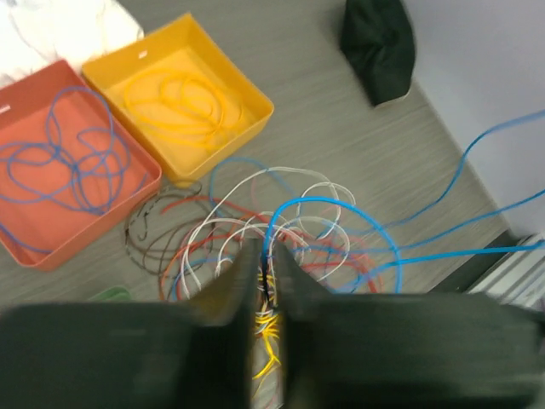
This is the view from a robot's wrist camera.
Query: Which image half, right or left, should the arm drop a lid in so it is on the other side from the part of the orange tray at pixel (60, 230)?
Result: right
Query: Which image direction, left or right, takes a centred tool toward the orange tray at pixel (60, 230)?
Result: left
